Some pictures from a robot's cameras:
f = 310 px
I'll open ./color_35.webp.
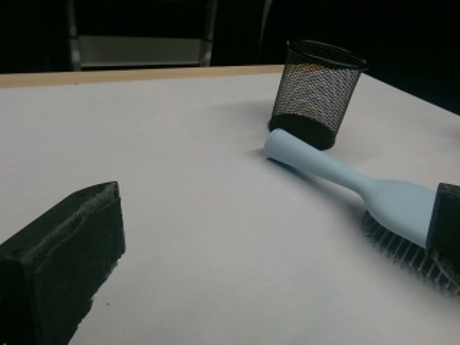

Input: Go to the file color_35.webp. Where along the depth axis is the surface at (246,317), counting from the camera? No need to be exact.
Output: 172 mm.
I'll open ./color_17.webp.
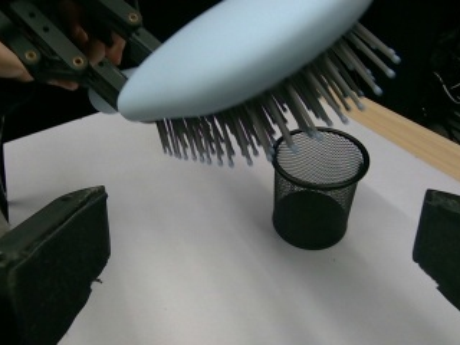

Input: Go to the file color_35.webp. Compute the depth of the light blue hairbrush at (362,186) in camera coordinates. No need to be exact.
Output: 247 mm.
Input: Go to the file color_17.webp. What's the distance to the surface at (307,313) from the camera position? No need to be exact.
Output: 282 mm.
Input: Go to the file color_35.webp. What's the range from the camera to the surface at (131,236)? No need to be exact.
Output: 205 mm.
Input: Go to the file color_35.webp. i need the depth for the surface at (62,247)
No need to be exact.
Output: 63 mm.
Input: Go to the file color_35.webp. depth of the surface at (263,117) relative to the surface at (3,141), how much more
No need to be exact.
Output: 135 mm.
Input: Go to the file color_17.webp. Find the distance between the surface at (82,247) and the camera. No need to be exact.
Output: 74 mm.
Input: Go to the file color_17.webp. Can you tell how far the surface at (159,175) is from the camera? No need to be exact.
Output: 435 mm.
